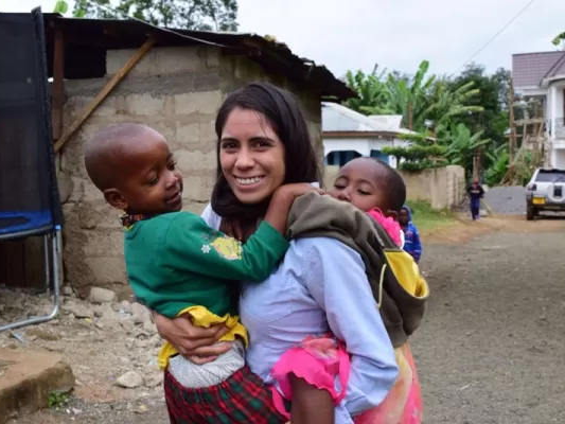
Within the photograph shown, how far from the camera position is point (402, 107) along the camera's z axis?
93.6 ft

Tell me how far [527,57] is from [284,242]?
113 feet

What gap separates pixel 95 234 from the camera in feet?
21.7

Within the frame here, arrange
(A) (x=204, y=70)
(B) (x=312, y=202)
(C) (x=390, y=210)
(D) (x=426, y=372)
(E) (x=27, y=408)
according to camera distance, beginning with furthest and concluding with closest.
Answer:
(A) (x=204, y=70) → (D) (x=426, y=372) → (E) (x=27, y=408) → (C) (x=390, y=210) → (B) (x=312, y=202)

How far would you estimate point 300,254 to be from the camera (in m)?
1.53

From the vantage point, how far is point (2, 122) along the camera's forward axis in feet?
17.6

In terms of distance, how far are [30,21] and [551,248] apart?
11065 mm

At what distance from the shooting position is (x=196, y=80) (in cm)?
638

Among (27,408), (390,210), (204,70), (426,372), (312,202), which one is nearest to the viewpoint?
(312,202)

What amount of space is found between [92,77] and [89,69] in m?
0.22

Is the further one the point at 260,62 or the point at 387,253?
the point at 260,62

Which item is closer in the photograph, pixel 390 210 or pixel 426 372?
pixel 390 210

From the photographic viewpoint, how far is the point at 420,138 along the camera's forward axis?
66.8 feet

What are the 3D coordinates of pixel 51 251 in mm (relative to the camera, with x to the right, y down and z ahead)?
(-2233, 384, 6585)

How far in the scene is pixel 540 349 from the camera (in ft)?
19.8

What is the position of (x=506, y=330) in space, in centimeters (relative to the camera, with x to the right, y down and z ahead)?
(219, 116, 674)

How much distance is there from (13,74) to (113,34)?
1.07 meters

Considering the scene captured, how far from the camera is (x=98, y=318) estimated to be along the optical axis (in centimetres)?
614

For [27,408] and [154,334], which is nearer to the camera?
[27,408]

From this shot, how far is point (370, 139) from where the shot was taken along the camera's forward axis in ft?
78.6

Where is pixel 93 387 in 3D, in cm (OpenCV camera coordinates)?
(-128, 119, 461)

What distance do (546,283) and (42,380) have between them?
7.40 meters

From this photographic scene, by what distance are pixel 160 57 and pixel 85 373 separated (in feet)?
10.1
